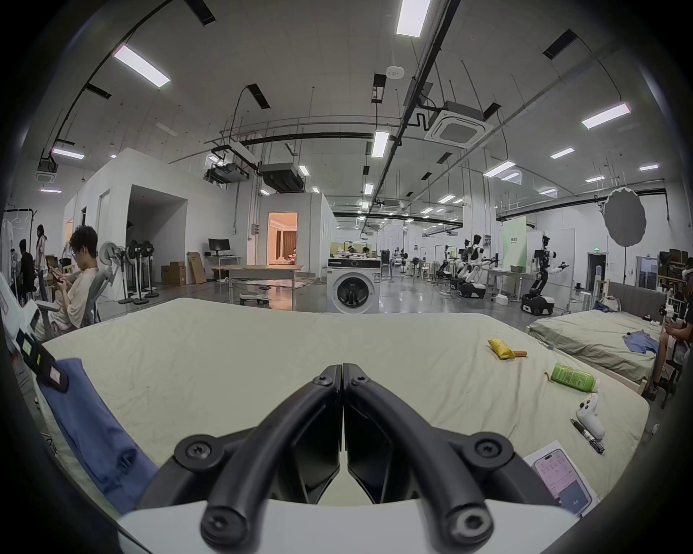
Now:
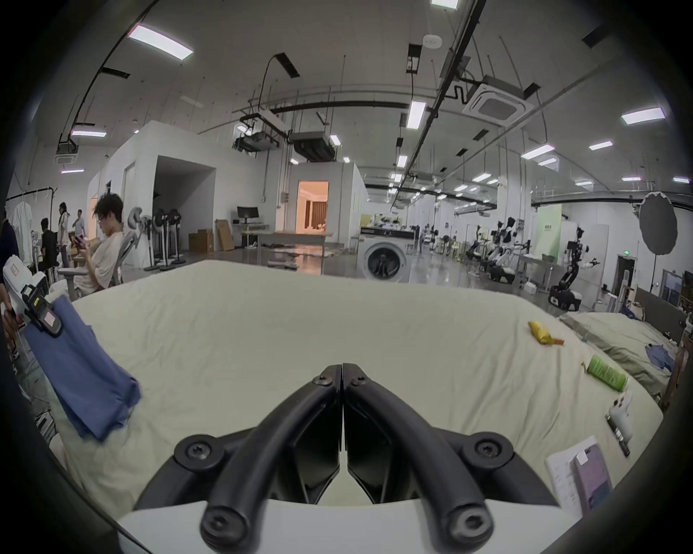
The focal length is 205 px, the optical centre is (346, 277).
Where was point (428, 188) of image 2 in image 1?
[396, 213]
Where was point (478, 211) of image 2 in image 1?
[445, 231]
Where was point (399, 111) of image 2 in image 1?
[364, 140]
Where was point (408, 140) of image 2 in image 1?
[374, 168]
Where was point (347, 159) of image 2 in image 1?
[315, 189]
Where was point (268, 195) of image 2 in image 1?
[239, 227]
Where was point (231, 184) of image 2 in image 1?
[202, 216]
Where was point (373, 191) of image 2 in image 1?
[342, 219]
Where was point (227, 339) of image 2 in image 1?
[206, 378]
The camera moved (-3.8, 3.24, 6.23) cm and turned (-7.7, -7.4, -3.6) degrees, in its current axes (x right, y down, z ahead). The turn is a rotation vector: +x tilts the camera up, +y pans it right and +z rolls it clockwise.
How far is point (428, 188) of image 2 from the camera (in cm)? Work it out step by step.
Match in image 1: (396, 213)
Lens distortion: too large to triangulate
Estimated depth: about 789.7 cm
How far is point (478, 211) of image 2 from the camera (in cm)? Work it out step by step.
Match in image 1: (445, 231)
Lens distortion: too large to triangulate
Estimated depth: about 700.1 cm
